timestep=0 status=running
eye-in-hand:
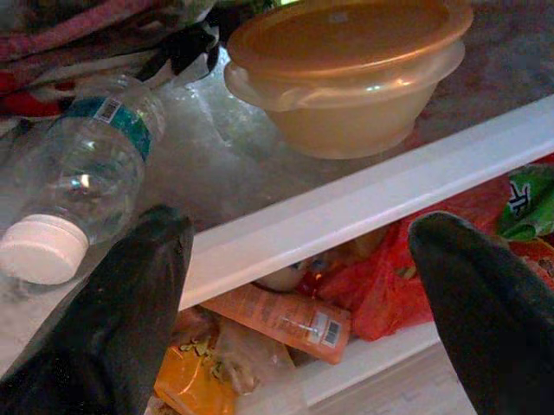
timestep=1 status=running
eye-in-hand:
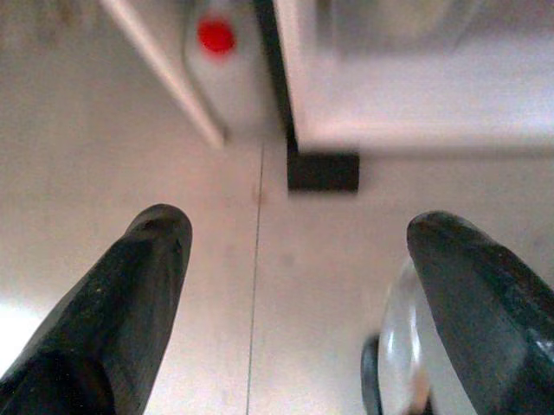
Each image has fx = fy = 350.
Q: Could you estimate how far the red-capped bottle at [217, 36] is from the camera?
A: 385 mm.
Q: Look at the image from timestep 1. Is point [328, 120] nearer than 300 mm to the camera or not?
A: No.
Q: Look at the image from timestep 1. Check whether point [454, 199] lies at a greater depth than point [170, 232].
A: Yes.
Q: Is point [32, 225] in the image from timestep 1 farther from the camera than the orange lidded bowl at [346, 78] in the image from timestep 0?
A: Yes.
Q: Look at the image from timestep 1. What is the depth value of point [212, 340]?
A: 548 mm.
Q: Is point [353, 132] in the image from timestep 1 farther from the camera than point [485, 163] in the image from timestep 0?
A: Yes.
